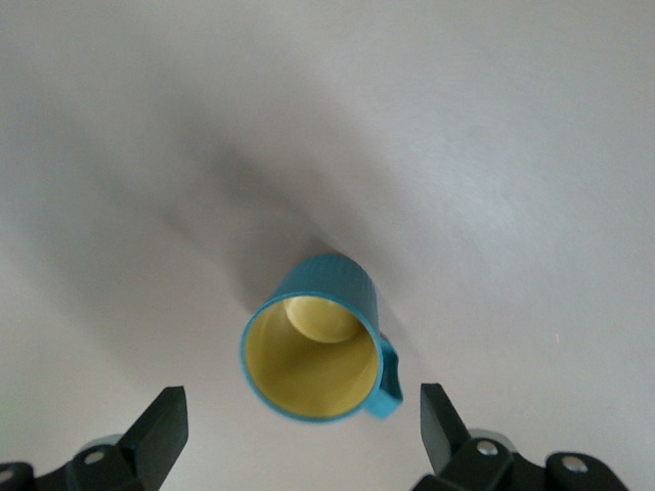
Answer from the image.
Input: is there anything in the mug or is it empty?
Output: the mug looks empty.
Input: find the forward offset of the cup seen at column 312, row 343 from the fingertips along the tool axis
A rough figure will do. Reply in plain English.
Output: 0.13 metres or so.
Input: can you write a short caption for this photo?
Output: a blue mug with a yellow inside sits on a pale surface between two black gripper fingers.
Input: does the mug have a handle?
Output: yes, it has a handle on its right side.
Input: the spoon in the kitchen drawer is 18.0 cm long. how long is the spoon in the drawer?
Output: 18.0 cm
